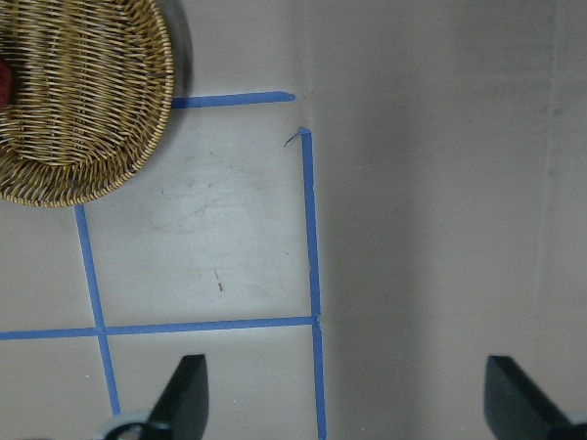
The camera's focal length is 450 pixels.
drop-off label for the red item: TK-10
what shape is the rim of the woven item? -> The part of the rim in view is curved, like a circle or oval.
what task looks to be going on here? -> It's not clear from this frame, since the gripper is just open above a taped tabletop and isn't holding anything.
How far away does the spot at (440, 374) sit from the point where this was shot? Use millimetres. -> 504 mm
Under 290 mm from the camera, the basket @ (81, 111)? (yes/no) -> no
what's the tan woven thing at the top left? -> a wicker basket
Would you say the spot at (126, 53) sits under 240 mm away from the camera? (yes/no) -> no
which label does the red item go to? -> TK-10
